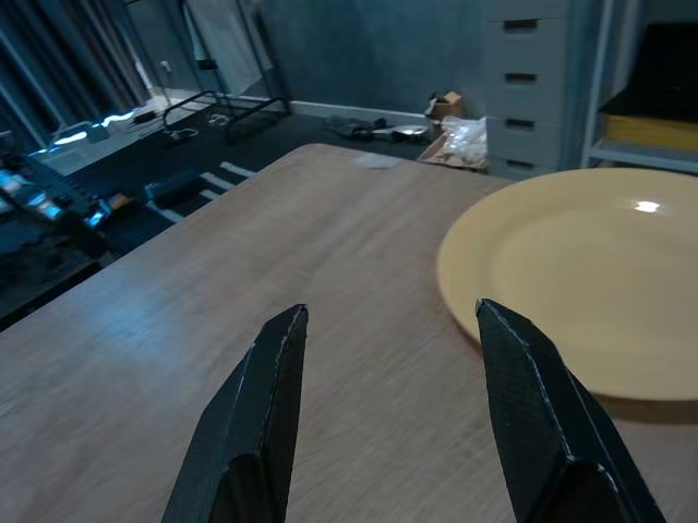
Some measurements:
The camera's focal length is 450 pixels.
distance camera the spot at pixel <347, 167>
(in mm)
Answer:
Around 513 mm.
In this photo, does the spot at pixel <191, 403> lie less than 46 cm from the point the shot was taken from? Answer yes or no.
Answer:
Yes.
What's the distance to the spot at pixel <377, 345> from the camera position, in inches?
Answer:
Around 11.7 in.
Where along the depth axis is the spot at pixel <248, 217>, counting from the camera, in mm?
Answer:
Around 480 mm.
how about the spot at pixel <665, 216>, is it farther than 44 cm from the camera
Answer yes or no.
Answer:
No.
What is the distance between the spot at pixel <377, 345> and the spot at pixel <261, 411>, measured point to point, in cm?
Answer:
Around 23.0 cm.
